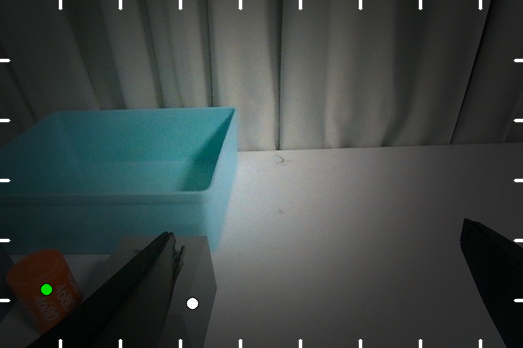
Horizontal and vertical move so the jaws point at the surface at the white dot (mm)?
left 81 and down 195

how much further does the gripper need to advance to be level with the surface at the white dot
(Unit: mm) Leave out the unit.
125

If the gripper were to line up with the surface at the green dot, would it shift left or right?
left

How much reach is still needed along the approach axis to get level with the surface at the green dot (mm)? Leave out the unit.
140

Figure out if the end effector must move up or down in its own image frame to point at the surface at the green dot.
down

